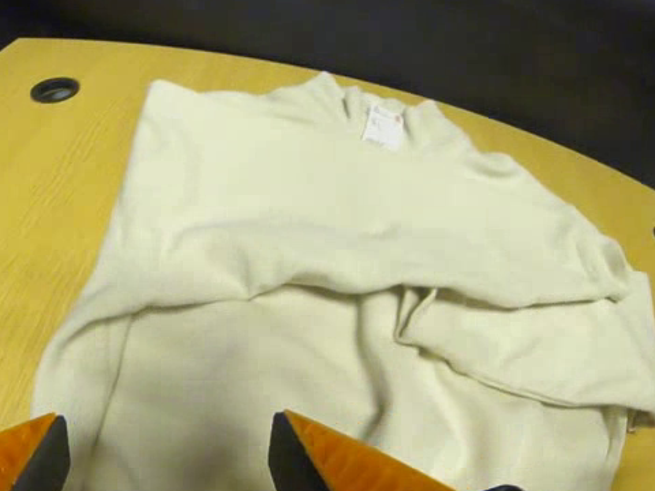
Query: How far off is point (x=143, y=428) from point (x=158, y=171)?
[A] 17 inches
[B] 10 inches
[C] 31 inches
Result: [B]
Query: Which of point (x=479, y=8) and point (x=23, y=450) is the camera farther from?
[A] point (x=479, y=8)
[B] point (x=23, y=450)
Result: [A]
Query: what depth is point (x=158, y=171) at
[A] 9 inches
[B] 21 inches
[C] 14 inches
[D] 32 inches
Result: [C]
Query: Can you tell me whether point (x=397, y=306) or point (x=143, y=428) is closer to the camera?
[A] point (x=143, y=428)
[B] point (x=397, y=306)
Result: [A]
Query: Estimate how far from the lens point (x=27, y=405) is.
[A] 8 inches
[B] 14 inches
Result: [A]
